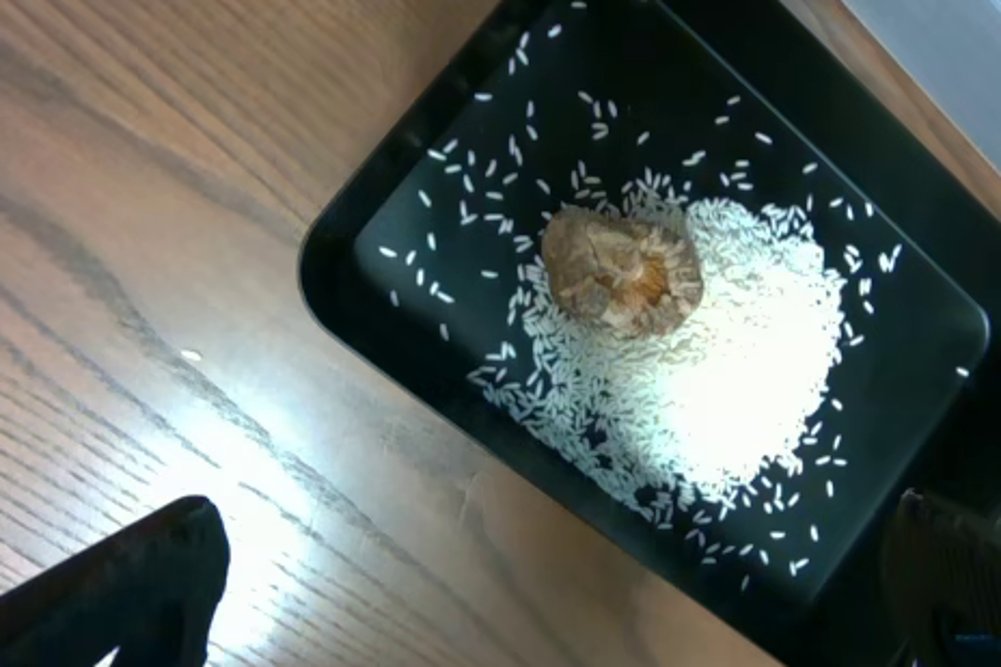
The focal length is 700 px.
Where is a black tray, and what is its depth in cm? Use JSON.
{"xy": [678, 39], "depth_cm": 28.3}
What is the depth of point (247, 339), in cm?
25.4
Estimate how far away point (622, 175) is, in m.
0.28
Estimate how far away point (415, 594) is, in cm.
27.2
